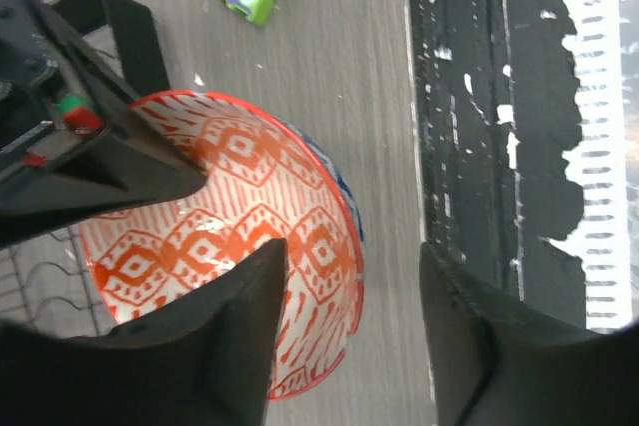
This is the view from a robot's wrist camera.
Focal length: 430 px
How far does the patterned bowl located at 160,247 sit to either side of the jaws? Answer: left 3.3 inches
How far in front of the end effector tip, along its axis, is the patterned bowl located at 160,247? Answer: 0.9 inches
